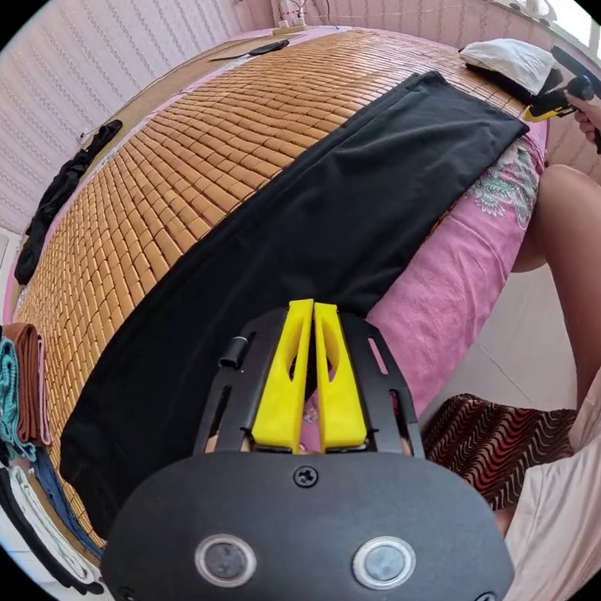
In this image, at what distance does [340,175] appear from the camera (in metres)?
0.254

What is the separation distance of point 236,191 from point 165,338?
0.217 m

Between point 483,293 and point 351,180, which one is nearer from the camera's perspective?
point 483,293

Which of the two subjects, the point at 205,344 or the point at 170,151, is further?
the point at 170,151

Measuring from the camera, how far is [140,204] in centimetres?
34.7

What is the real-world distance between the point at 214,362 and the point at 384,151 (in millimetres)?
338

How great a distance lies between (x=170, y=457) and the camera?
0.191 meters

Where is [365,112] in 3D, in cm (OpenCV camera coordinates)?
(10.6, -32.3, 29.2)

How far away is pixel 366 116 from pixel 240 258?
0.317 m

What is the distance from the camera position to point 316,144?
28.9 cm

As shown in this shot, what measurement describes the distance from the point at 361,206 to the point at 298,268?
0.104m

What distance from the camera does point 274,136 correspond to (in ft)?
1.064

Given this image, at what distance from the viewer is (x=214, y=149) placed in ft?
1.150

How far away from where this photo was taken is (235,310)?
0.225m

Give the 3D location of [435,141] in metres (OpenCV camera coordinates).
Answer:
(0.199, -0.241, 0.246)

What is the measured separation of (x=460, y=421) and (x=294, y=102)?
842 millimetres

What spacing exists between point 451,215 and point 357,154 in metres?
0.149

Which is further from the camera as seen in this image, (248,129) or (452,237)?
(248,129)

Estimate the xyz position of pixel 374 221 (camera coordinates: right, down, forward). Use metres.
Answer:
(0.080, -0.087, 0.227)

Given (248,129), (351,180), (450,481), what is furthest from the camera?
(248,129)

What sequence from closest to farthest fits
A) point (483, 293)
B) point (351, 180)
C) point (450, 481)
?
1. point (450, 481)
2. point (483, 293)
3. point (351, 180)

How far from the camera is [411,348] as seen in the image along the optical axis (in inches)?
7.48

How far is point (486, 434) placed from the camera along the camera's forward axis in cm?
31.6
